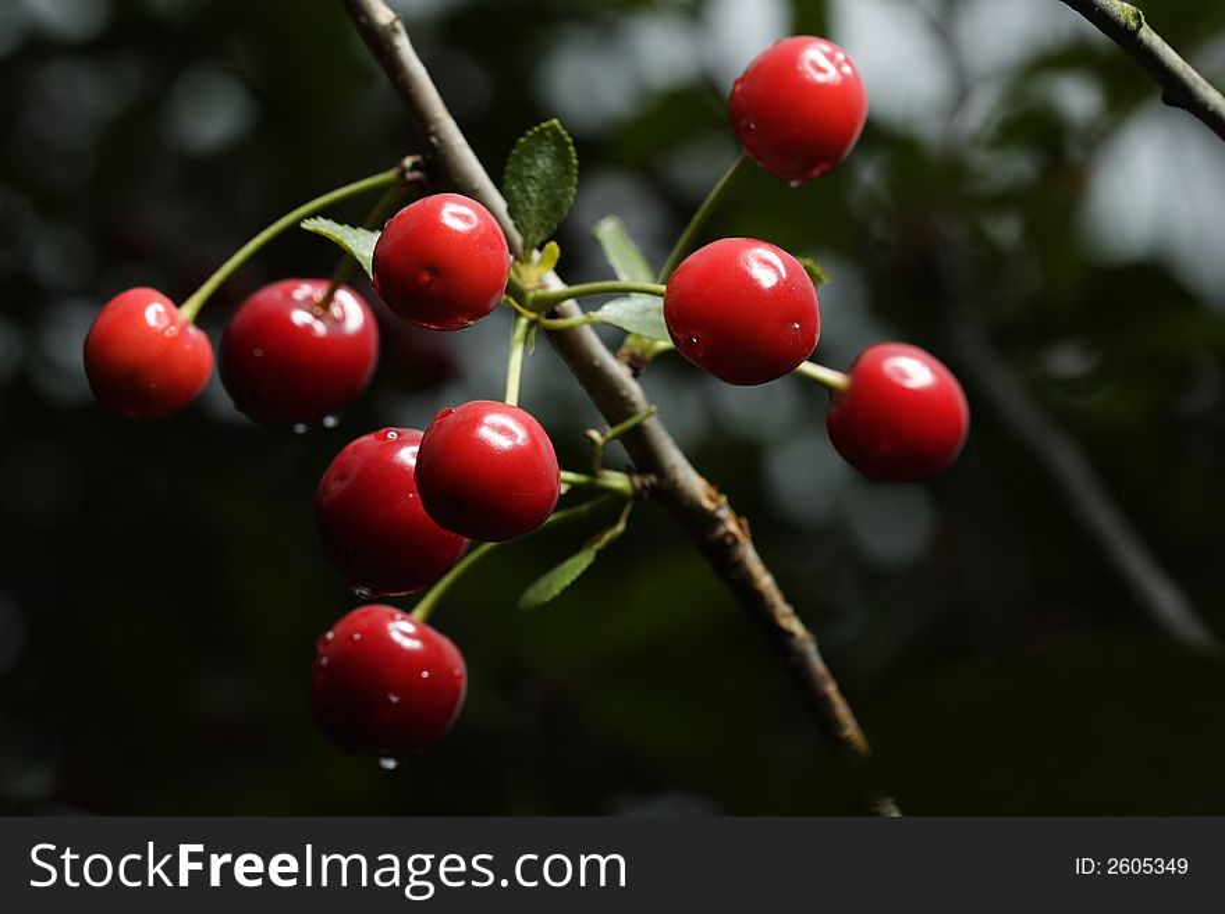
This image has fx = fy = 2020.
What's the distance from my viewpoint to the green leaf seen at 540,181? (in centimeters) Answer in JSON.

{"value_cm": 26.4}

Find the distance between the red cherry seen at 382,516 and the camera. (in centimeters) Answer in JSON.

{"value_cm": 26.2}

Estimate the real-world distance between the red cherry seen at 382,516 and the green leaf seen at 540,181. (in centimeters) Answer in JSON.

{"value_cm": 4.8}

